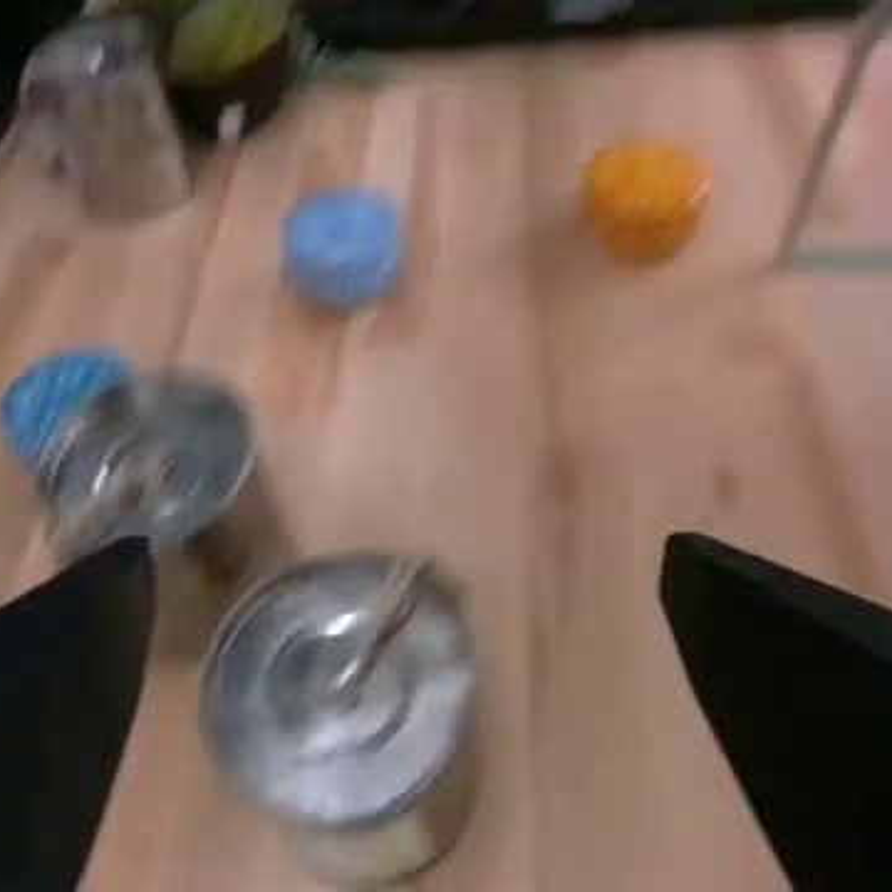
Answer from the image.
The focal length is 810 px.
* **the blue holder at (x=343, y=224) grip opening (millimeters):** 60
